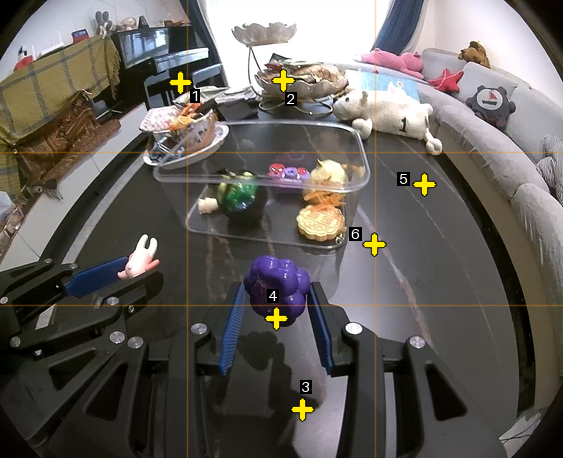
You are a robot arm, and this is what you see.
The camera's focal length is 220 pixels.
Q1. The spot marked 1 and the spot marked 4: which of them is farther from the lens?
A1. It would be the spot marked 1.

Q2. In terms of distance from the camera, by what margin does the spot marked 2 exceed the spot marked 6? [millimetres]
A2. About 250 mm further away.

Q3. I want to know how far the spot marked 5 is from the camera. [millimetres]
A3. That's 317 mm.

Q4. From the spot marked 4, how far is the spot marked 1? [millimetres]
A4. Close to 2291 mm.

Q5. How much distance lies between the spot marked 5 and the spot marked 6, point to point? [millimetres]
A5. The distance is about 192 mm.

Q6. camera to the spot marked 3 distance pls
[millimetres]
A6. Estimated at 136 mm.

